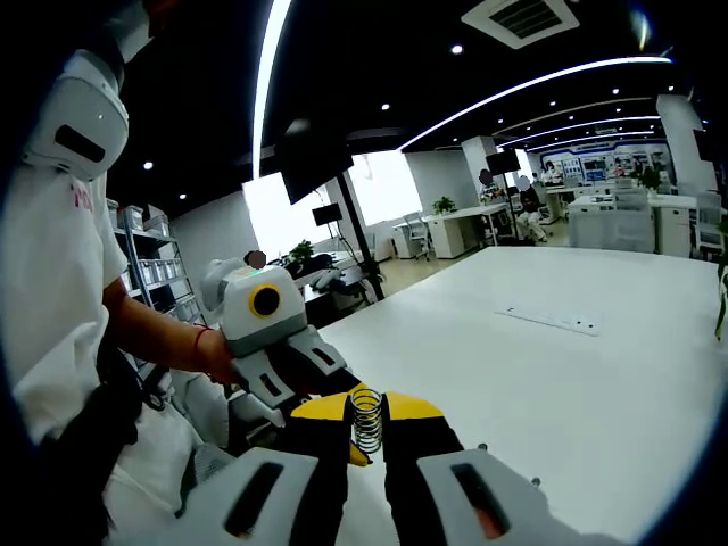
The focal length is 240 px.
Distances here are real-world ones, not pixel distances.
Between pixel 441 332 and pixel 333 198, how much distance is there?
181.58 inches

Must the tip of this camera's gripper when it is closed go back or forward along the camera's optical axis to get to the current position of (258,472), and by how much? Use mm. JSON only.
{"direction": "back", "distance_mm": 82}

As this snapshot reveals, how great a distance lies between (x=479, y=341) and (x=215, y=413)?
0.985m

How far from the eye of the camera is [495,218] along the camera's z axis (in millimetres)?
3711

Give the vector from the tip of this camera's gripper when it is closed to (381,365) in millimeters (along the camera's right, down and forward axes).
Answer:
(26, 126, 392)

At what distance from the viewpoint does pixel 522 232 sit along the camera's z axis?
3.480 meters

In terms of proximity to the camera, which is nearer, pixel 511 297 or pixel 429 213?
pixel 511 297

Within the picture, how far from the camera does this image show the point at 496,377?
35.7 cm

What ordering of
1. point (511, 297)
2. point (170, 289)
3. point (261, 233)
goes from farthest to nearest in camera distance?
point (261, 233) → point (170, 289) → point (511, 297)

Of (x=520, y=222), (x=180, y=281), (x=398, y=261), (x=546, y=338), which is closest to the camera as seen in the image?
(x=546, y=338)

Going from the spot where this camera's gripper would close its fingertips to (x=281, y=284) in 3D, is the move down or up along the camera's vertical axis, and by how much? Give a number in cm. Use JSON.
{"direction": "up", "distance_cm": 6.0}

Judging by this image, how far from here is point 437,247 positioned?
417.5cm

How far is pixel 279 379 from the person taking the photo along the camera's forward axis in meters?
0.161

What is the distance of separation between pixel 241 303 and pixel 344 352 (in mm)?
498

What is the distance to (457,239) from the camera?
3957 mm

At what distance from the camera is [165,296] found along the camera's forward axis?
2.097 metres

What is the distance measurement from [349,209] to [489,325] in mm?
767

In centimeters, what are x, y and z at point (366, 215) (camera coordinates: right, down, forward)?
(-2.8, -144.5, 506.1)

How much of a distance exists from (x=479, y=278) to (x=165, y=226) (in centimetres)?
371.4

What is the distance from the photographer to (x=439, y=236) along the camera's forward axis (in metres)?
4.016

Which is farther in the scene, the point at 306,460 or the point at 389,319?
the point at 389,319

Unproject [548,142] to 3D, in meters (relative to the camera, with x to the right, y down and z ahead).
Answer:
(5.306, -4.101, 4.629)

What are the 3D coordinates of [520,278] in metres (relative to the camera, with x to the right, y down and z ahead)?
(0.513, -0.014, 0.693)

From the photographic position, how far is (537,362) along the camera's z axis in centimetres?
34.1

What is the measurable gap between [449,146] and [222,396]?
683.9 centimetres

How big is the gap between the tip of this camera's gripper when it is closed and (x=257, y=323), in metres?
0.109
